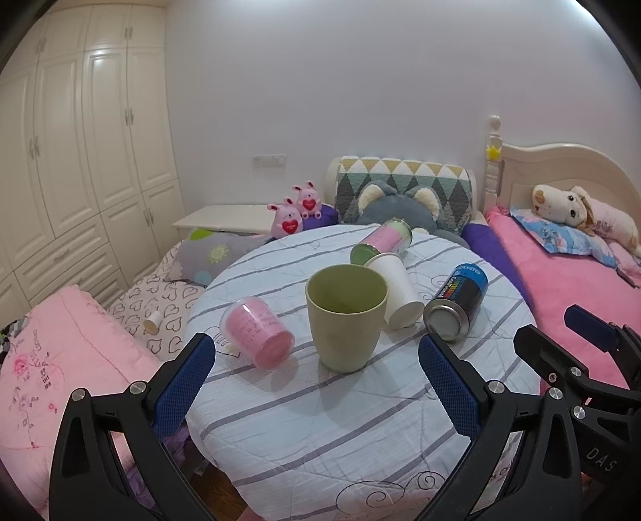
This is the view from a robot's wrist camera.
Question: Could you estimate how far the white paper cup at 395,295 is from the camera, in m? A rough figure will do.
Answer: Approx. 0.29m.

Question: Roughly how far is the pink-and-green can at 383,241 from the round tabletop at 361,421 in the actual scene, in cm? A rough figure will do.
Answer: Approx. 27cm.

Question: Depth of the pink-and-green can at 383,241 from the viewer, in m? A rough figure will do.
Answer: Approx. 0.38m.

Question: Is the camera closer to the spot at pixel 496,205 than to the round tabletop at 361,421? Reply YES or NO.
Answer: NO.

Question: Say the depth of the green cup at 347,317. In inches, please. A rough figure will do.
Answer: Approx. 8in.

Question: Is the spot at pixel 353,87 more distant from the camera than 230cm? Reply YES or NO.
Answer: NO.

